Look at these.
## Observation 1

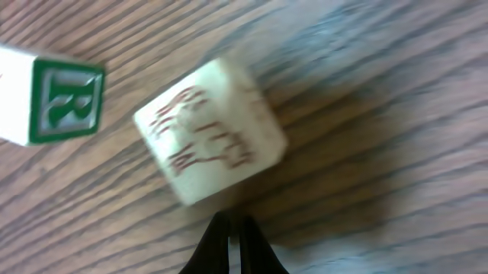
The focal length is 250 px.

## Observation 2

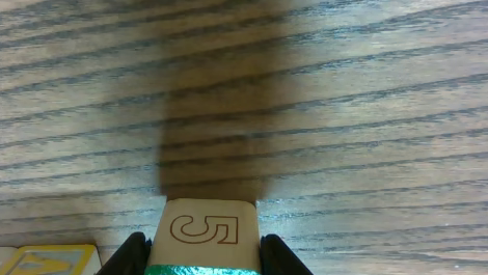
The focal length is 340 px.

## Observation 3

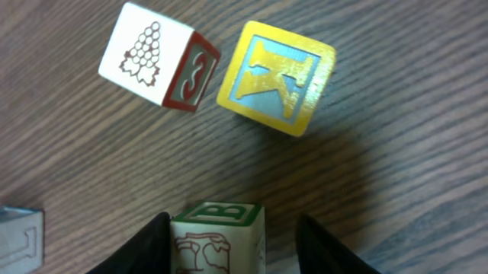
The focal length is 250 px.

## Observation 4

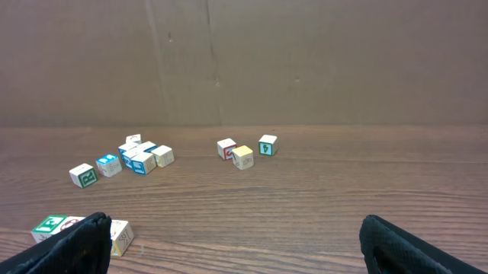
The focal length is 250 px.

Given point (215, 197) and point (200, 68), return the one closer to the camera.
point (215, 197)
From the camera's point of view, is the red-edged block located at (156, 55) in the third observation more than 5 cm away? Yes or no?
yes
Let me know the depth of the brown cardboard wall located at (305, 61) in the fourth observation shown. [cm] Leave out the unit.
55.5
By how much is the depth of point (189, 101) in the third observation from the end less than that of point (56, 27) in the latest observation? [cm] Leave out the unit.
51.9
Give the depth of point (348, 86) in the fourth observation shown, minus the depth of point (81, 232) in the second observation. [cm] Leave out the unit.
44.8
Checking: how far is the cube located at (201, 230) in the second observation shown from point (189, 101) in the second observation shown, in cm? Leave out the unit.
3.8
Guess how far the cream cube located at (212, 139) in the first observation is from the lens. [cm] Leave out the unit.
6.4
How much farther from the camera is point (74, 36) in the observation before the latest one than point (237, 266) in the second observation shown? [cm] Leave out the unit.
4.8
